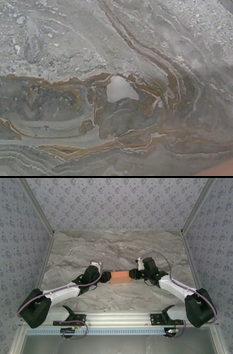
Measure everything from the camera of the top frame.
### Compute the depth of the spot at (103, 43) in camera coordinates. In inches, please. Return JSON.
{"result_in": 8.4}

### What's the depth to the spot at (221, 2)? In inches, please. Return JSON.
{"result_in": 10.8}

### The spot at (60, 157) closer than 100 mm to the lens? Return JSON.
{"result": false}

